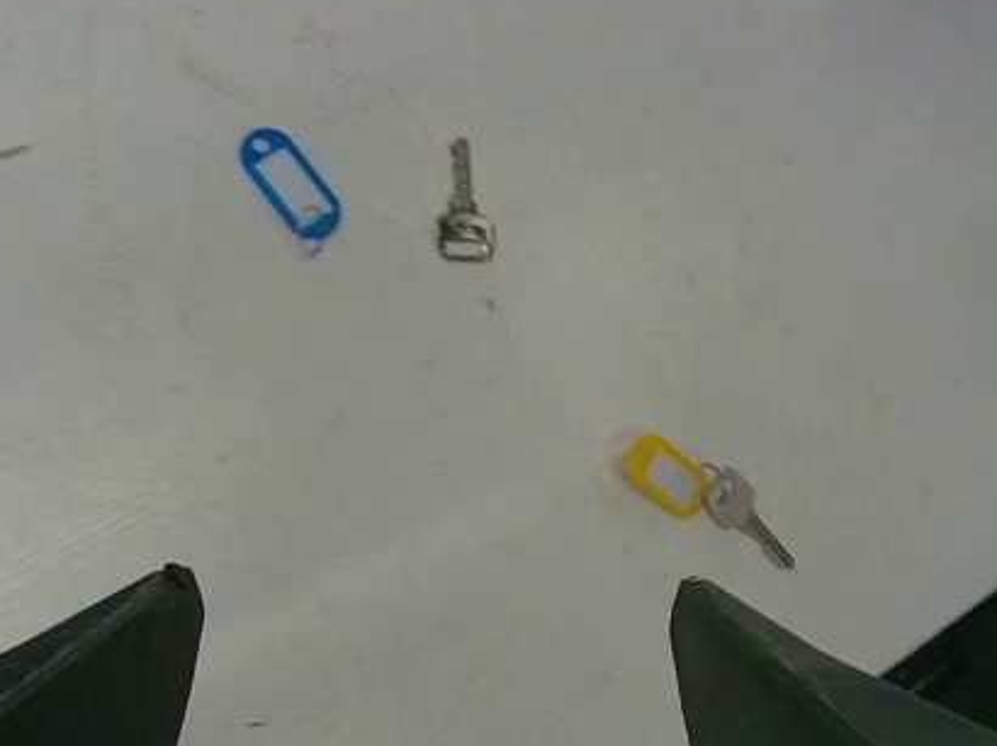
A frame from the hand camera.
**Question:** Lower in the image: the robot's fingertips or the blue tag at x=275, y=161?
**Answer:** the robot's fingertips

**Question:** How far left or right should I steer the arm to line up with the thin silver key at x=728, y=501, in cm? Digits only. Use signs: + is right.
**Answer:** 12

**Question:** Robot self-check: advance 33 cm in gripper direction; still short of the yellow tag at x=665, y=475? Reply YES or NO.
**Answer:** NO

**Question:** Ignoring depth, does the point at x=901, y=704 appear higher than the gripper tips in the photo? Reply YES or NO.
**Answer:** NO

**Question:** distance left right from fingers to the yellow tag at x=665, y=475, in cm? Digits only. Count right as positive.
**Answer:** 9

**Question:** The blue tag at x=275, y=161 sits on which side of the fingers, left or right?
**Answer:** left

